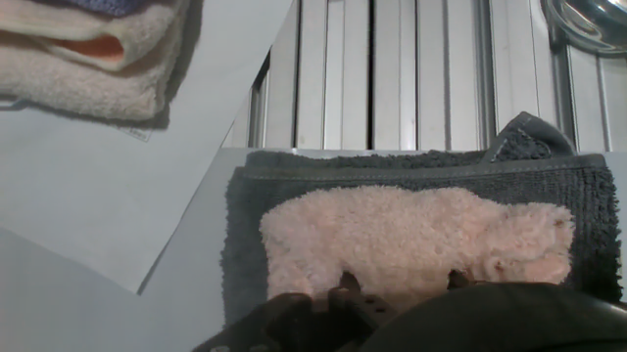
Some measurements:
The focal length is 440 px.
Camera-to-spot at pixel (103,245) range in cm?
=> about 26.0 centimeters
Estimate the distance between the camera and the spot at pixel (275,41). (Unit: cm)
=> about 28.6 centimeters
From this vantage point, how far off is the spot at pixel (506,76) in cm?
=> about 27.3 centimeters
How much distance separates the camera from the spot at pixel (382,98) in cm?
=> about 27.4 centimeters
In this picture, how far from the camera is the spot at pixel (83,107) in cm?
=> about 24.9 centimeters
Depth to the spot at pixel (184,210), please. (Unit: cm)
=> about 26.2 centimeters
